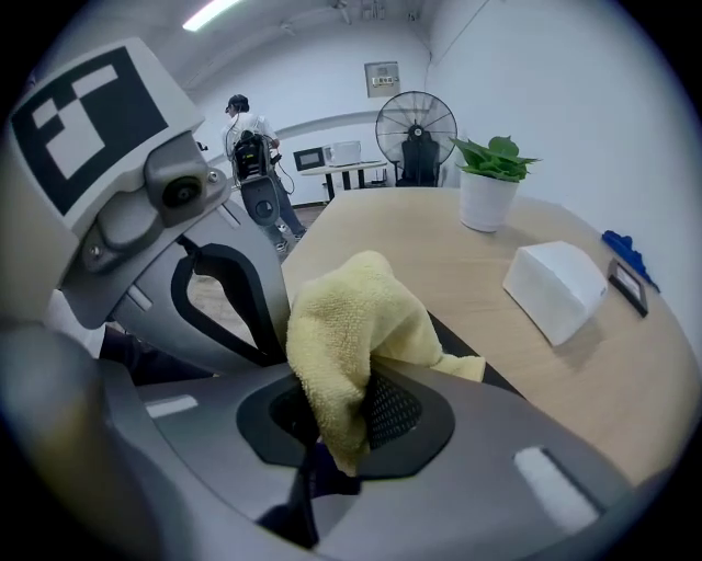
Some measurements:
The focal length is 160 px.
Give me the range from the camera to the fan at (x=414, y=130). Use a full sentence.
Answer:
Measured from the camera, the fan at (x=414, y=130) is 141.6 centimeters away.
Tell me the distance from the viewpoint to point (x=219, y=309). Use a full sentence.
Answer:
The camera sees point (x=219, y=309) at a depth of 124.9 centimeters.
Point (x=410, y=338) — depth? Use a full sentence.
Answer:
By my estimate, point (x=410, y=338) is 9.5 centimeters from the camera.
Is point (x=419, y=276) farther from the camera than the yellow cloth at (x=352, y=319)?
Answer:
Yes
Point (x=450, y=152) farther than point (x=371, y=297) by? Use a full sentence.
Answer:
The extra depth of point (x=450, y=152) over point (x=371, y=297) is 145.0 centimeters.
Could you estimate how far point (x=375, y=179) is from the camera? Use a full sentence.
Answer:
The distance from the camera to point (x=375, y=179) comes out to 237.6 centimeters.
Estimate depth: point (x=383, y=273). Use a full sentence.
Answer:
From the lens, point (x=383, y=273) is about 9.3 centimeters away.
